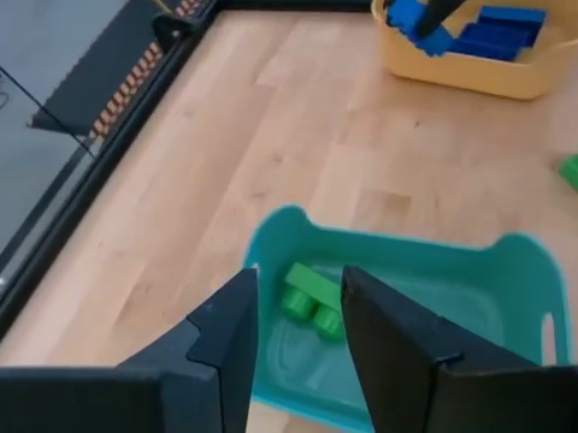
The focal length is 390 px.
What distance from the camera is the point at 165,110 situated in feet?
1.68

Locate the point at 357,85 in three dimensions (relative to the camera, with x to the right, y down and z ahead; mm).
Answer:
(80, -155, 470)

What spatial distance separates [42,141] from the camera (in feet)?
6.03

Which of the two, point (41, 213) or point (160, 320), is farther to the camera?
point (41, 213)

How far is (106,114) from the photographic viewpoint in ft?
6.04

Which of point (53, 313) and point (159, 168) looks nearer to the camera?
point (53, 313)

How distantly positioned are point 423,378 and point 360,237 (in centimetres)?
25.7

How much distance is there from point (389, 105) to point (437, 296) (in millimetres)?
225

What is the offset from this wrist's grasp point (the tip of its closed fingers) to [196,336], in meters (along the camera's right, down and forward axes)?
(-0.019, 0.000, -0.044)

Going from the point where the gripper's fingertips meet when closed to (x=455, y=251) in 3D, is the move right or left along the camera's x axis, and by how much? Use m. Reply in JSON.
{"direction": "right", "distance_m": 0.121}

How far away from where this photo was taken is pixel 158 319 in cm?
35.9

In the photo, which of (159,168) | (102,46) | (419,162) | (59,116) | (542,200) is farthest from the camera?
(102,46)

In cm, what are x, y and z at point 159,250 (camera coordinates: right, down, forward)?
(-13.5, 3.6, 39.9)

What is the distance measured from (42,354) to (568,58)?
563 mm

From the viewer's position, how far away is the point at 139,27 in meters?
2.19

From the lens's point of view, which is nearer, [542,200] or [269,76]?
[542,200]

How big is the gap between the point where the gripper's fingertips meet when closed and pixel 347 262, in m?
0.24

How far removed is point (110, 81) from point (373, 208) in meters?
2.02

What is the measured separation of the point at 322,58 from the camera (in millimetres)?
507

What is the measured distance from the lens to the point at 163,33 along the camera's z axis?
58.0 centimetres

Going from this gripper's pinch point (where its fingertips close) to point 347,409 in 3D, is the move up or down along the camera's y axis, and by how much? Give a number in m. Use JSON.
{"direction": "down", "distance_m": 0.123}

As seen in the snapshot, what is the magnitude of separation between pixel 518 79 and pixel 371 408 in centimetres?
41.2

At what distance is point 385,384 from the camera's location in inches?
3.03

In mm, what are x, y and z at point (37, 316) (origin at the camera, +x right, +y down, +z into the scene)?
(-258, 103, 382)

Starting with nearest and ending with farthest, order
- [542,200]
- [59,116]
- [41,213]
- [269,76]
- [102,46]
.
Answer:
[542,200] < [269,76] < [41,213] < [59,116] < [102,46]

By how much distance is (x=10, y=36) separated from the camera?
2.44 metres

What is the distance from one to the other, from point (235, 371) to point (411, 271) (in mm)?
284
